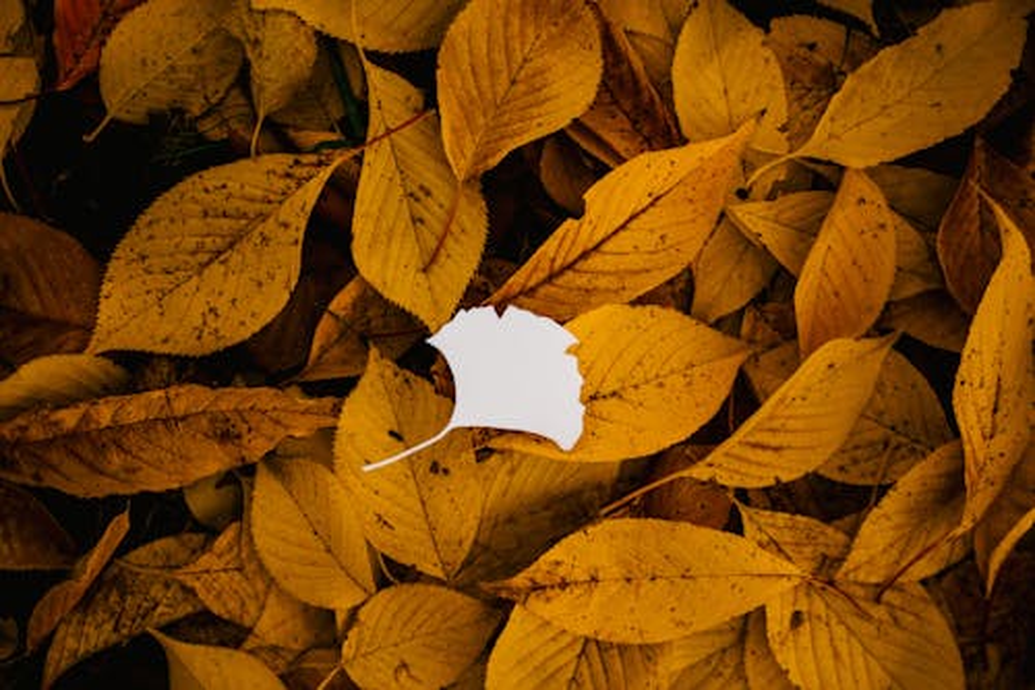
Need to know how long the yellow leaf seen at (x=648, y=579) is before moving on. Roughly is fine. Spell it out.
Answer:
Eighty-eight millimetres.
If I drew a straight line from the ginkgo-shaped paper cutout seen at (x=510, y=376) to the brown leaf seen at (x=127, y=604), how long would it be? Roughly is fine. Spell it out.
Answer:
One hundred thirty-four millimetres.
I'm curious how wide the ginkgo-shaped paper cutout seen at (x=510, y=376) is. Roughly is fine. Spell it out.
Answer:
Thirty-eight millimetres.
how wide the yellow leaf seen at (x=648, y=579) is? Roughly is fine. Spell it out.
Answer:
Thirty-four millimetres.
